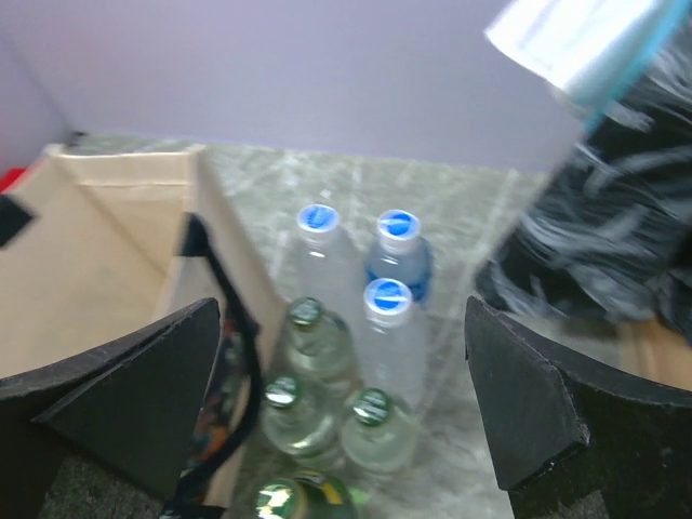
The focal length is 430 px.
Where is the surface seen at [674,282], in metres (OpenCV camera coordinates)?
(0.337, 0.027, 0.443)

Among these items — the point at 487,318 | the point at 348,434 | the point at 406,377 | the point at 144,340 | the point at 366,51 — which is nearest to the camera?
the point at 144,340

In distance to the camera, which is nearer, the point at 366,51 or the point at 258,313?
the point at 258,313

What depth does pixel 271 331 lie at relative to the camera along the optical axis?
1.681ft

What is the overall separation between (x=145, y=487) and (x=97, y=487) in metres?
0.02

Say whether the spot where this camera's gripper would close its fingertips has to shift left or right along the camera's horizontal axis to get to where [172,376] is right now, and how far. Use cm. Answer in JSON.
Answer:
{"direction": "left", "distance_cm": 4.3}

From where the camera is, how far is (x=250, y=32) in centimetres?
57.7

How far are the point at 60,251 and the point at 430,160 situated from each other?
1.648ft

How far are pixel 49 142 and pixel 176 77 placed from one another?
0.33 m

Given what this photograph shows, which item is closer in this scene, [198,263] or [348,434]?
[198,263]

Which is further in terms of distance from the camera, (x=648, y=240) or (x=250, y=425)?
(x=250, y=425)

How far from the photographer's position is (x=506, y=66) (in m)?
0.53

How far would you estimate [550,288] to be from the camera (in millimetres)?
314

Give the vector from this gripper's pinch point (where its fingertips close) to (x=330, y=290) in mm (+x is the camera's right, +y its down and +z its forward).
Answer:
(-17, 13, 245)

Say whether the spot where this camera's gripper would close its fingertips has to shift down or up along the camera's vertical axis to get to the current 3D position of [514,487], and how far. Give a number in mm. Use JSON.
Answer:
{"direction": "down", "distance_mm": 37}

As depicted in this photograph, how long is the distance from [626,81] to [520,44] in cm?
9.6

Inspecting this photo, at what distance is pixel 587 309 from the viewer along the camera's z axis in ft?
1.05

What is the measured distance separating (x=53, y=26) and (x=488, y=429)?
0.84 meters

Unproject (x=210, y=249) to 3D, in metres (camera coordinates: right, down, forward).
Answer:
(-0.101, -0.005, 0.296)

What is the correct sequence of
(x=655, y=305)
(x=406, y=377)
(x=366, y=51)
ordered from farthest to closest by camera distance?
1. (x=366, y=51)
2. (x=655, y=305)
3. (x=406, y=377)

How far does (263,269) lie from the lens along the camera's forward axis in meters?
0.47

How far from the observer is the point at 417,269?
36.3 centimetres

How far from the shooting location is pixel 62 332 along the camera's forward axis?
0.40 meters

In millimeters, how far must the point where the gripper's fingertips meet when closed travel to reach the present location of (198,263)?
177

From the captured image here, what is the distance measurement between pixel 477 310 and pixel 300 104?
583 mm

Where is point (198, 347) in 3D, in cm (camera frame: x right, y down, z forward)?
(-4.8, 2.8, 13.1)

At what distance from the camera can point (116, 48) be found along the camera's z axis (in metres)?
0.65
